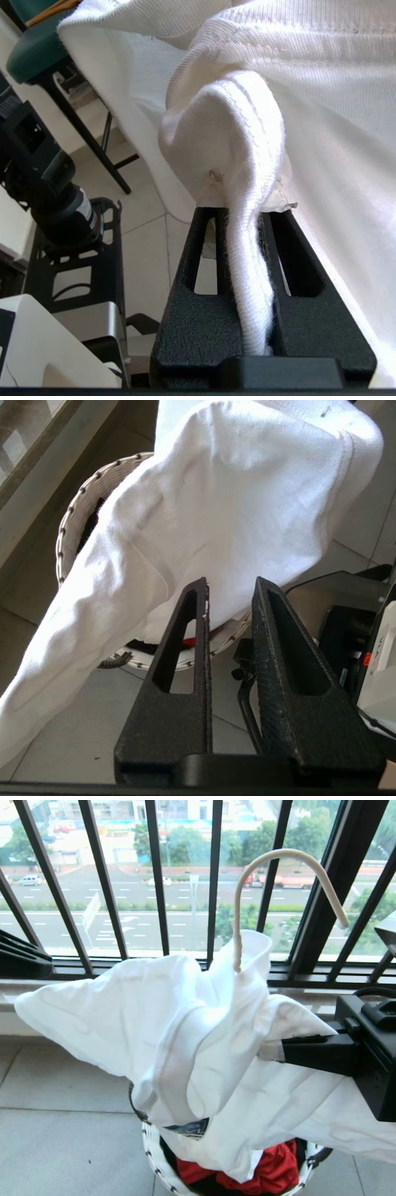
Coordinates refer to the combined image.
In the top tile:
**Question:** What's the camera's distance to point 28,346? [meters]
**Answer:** Along the camera's viewing axis, point 28,346 is 0.266 meters out.

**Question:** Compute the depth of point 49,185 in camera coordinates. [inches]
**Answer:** In this image, the depth of point 49,185 is roughly 19.8 inches.

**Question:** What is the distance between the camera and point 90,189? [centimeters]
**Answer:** The camera sees point 90,189 at a depth of 164.4 centimeters.

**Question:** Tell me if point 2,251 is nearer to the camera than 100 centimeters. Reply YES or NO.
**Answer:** NO

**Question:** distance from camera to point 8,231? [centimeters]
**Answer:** The distance from the camera to point 8,231 is 153.8 centimeters.

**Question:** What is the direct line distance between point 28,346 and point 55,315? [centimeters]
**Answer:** Straight-line distance, point 28,346 to point 55,315: 28.0 centimeters.

